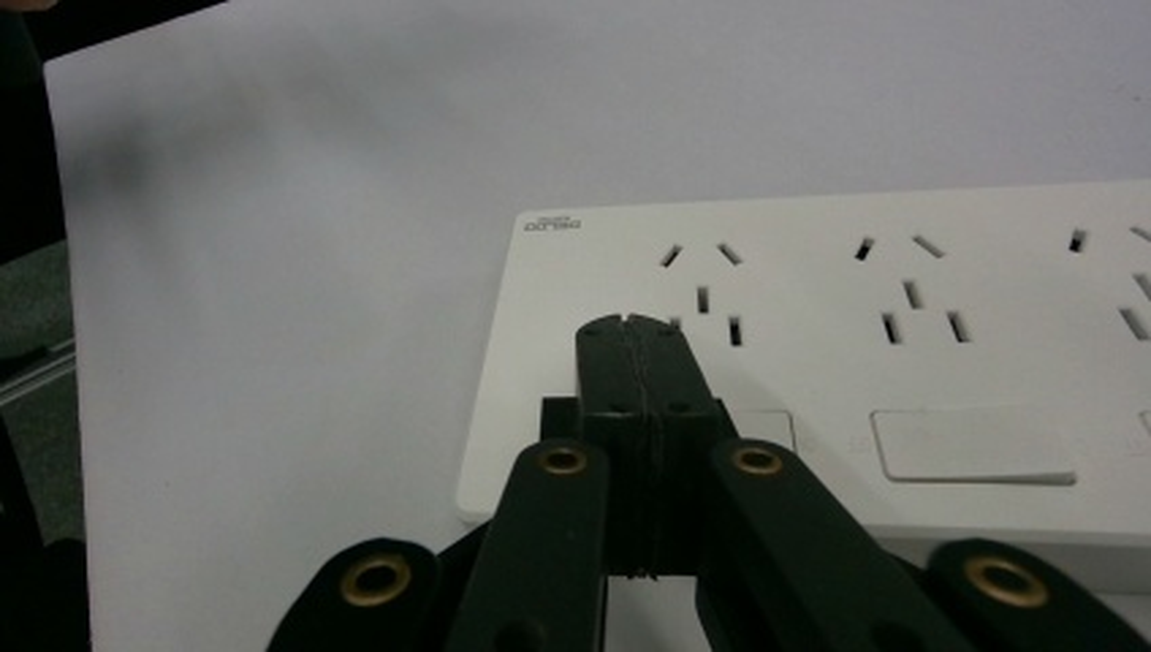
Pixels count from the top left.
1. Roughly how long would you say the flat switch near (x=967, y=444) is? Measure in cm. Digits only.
3.1
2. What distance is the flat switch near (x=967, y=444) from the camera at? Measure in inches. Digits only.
4.0
